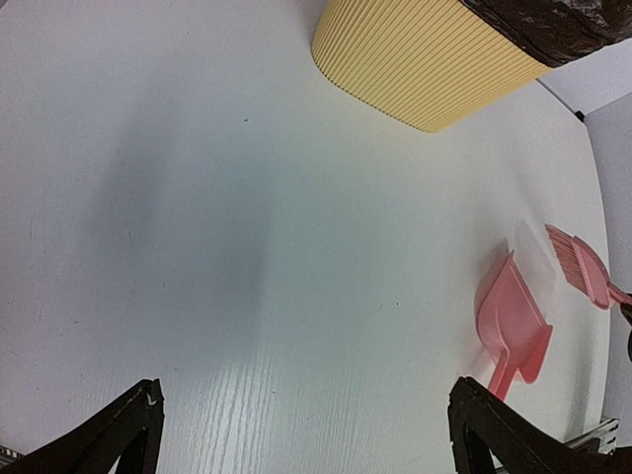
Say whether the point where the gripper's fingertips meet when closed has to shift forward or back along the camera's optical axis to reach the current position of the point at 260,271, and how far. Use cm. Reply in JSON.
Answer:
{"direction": "forward", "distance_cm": 17.6}

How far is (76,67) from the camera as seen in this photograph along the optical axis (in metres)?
0.245

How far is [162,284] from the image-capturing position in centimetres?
23.9

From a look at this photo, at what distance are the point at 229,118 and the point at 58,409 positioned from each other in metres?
0.289

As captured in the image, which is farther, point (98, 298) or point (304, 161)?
point (304, 161)

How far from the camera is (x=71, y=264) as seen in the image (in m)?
0.216

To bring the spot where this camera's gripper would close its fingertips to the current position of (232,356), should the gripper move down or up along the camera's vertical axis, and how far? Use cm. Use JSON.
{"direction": "down", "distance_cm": 4.5}

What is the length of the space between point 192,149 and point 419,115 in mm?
239

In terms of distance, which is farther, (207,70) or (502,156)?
(502,156)

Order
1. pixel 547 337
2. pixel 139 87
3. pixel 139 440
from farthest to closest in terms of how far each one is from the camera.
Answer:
pixel 547 337 → pixel 139 87 → pixel 139 440

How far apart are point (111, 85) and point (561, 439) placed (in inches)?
30.58

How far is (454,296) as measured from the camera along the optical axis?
13.15 inches

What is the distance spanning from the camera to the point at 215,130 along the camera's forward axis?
282 millimetres

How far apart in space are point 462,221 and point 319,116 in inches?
7.93

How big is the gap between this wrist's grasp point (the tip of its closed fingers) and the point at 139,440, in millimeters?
53

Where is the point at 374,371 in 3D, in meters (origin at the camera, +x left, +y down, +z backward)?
(-0.062, 0.128, -0.284)

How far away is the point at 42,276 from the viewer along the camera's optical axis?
20.5cm

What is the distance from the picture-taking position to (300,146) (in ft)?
1.009

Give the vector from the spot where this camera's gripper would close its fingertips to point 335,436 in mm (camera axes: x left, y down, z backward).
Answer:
(-25, 128, -164)

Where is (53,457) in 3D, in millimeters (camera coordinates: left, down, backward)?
(54, 48, -46)

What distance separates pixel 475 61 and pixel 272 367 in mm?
307

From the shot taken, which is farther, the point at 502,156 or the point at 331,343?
the point at 502,156

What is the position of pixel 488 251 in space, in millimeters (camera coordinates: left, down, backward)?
(-221, 24, -368)

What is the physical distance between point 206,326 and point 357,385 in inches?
5.56

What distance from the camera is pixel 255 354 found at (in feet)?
0.828

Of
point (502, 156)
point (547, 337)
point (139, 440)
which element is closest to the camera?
point (139, 440)

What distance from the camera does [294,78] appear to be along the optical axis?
0.324 metres
